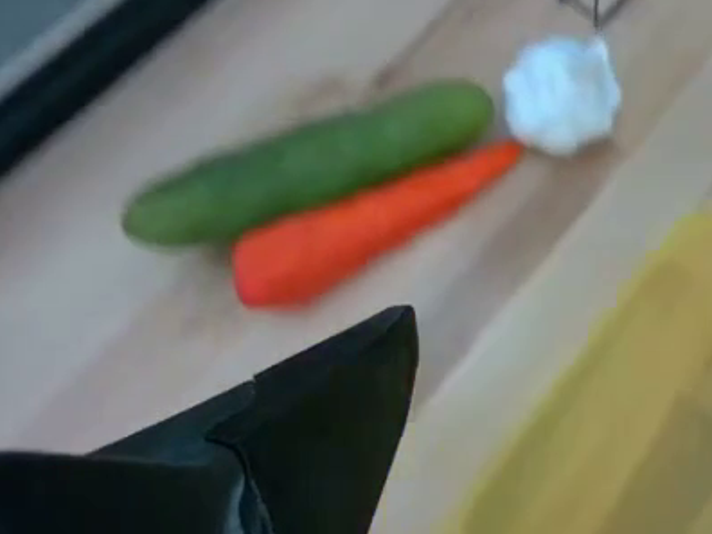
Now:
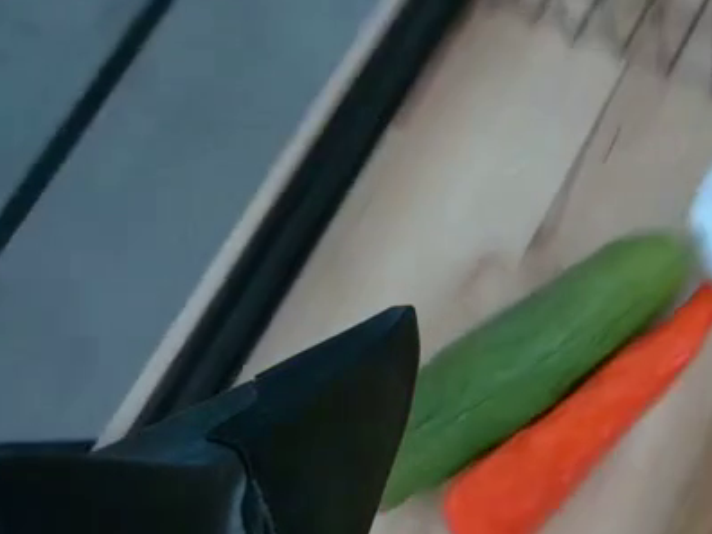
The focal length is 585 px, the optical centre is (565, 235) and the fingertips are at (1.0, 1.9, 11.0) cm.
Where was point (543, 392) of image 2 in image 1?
[343, 184]
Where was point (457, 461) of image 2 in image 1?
[247, 219]
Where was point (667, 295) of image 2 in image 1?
[470, 136]
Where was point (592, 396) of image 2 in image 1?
[383, 197]
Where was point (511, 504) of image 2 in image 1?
[295, 268]
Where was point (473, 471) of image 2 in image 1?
[262, 234]
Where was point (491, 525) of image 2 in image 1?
[274, 283]
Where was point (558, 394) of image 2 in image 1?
[354, 188]
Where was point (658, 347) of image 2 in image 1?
[451, 175]
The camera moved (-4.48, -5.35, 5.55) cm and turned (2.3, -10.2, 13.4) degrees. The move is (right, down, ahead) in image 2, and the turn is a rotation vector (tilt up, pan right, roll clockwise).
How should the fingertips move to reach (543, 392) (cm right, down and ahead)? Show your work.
Same point in image 1: (343, 184)
Lens distortion: small
Without the rotation = (343, 184) rotated by (-2.3, 10.2, -13.4) degrees = (452, 248)
Disparity in y = 248 - 392 = -144 px
Pixels from centre = 248 - 235 = 13 px
Depth = (focal length · move down - pixels from centre · move ahead) / disparity = (585 · (-5.35) - 13 · 5.55) / (-144) = (-3129.75 - 72.15) / (-144) = -3201.9 / (-144) = 22.2 cm
Right of the camera = (x - centre x) · depth / focal length = (543 - 565) · 22.2 / 585 = -0.8 cm
Down from the camera = (y - centre y) · depth / focal length = (392 - 235) · 22.2 / 585 = 6.0 cm
From the fingertips = (right, down, depth) - fingertips = (-0.8, 6.0, 22.2) - (1.0, 1.9, 11.0) = (-1.8, 4.1, 11.2) cm
If I closed now, would that point be between the fingertips? no
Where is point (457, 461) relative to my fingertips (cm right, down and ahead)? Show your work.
Same point in image 1: (247, 219)
Lens distortion: small
Without the rotation = (247, 219) rotated by (-2.3, 10.2, -13.4) degrees = (377, 300)
Disparity in y = 300 - 461 = -161 px
Pixels from centre = 300 - 235 = 65 px
Depth = (focal length · move down - pixels from centre · move ahead) / disparity = (585 · (-5.35) - 65 · 5.55) / (-161) = (-3129.75 - 360.75) / (-161) = -3490.5 / (-161) = 21.7 cm
Right of the camera = (x - centre x) · depth / focal length = (457 - 565) · 21.7 / 585 = -4.0 cm
Down from the camera = (y - centre y) · depth / focal length = (461 - 235) · 21.7 / 585 = 8.4 cm
From the fingertips = (right, down, depth) - fingertips = (-4.0, 8.4, 21.7) - (1.0, 1.9, 11.0) = (-5.0, 6.5, 10.7) cm
If I closed now, would that point be between the fingertips? no
